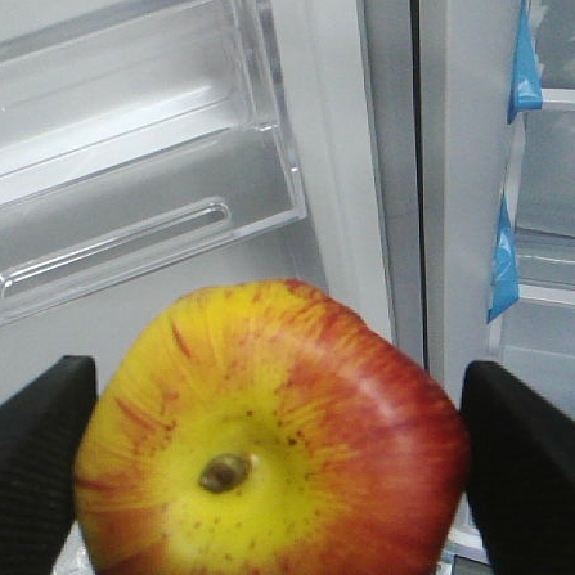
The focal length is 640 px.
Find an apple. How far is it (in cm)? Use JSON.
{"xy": [272, 434], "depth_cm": 9.5}
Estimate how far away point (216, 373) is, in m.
0.096
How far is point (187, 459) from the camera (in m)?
0.094
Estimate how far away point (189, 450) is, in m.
0.094
